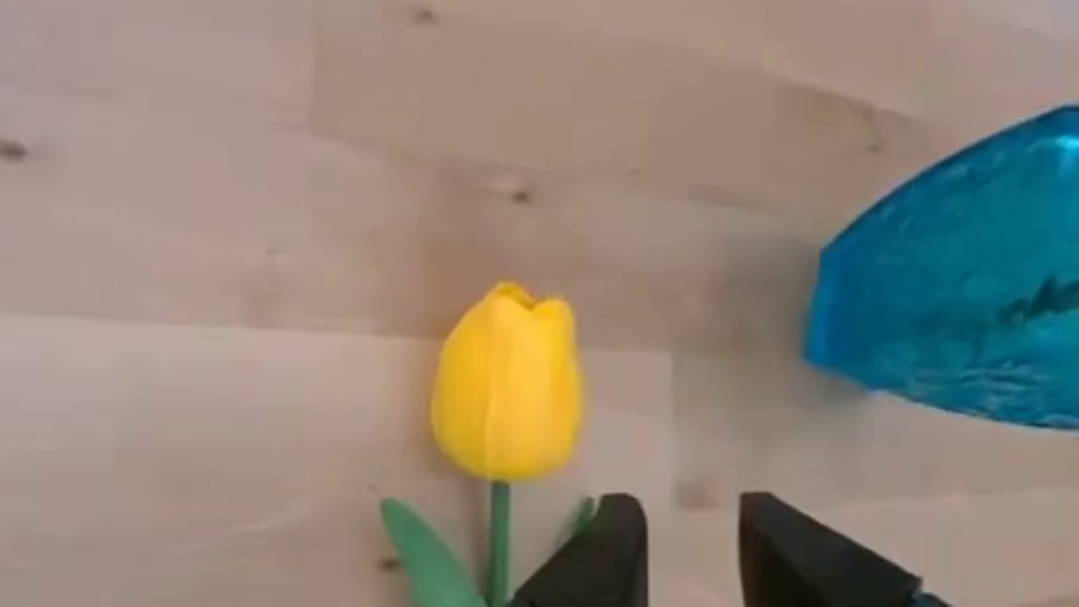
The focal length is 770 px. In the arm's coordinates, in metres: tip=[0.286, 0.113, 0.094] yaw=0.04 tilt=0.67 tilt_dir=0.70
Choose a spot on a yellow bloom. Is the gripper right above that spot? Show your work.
Yellow bloom: at (506, 403)
Spot straight below the gripper: (439, 490)
Gap right in the picture ≈ 0.007 m
Gap up in the picture ≈ 0.022 m
Picture right, in the arm's axes = (cos(yaw), sin(yaw)) = (cos(0.04), sin(0.04)) = (0.999, 0.040)
Picture up, in the arm's axes = (-sin(yaw), cos(yaw)) = (-0.040, 0.999)
Move = gap right × picture right + gap up × picture up = 0.007 × (0.999, 0.040) + 0.022 × (-0.040, 0.999) = (0.006, 0.022) m
New position = tip + move = (0.286, 0.113) + (0.006, 0.022) = (0.292, 0.135) m
Distance to move = √(0.006² + 0.022²) = 0.023 m
Lined up (within 0.02 m)? 0.023 ≥ 0.02, so no
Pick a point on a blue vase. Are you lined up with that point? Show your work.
Blue vase: at (961, 322)
Spot straight below the gripper: (439, 490)
Gap right in the picture ≈ 0.111 m
Gap up in the picture ≈ 0.043 m
Picture right, in the arm's axes = (cos(yaw), sin(yaw)) = (cos(0.04), sin(0.04)) = (0.999, 0.040)
Picture up, in the arm's axes = (-sin(yaw), cos(yaw)) = (-0.040, 0.999)
Move = gap right × picture right + gap up × picture up = 0.111 × (0.999, 0.040) + 0.043 × (-0.040, 0.999) = (0.109, 0.047) m
New position = tip + move = (0.286, 0.113) + (0.109, 0.047) = (0.395, 0.160) m
Distance to move = √(0.109² + 0.047²) = 0.119 m
Lined up (within 0.02 m)? 0.119 ≥ 0.02, so no
